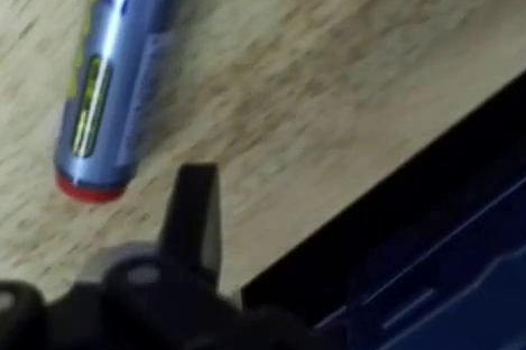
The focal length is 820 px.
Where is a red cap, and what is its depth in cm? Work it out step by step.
Location: (94, 196)
Edges: (59, 184), (118, 198)
Span in pixels = sqrt((118 - 59)^2 + (198 - 184)^2) = 61 px
Real span ≈ 1.3 cm
Depth = focal length * real span / span in pixels = 820 * 1.3 / 61 = 17.5 cm
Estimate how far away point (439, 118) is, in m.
0.197
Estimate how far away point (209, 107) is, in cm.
19.3
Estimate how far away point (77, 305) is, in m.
0.116
